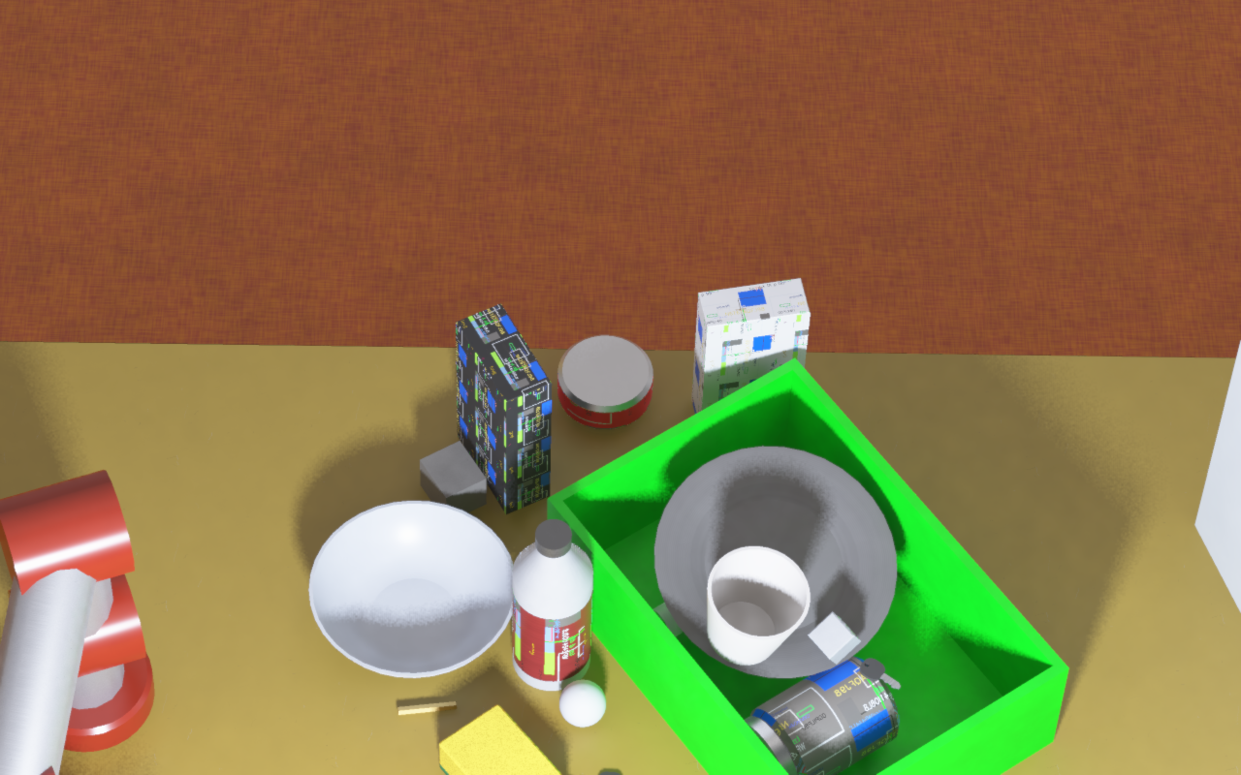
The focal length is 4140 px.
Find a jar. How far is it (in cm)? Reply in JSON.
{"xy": [827, 721], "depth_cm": 342.3}
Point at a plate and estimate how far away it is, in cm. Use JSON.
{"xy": [790, 523], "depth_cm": 351.5}
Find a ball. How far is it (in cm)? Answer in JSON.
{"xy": [582, 703], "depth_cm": 347.9}
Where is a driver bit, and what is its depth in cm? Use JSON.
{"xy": [427, 708], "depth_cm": 350.9}
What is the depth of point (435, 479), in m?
3.603
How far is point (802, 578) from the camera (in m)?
3.412
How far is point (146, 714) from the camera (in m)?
3.495
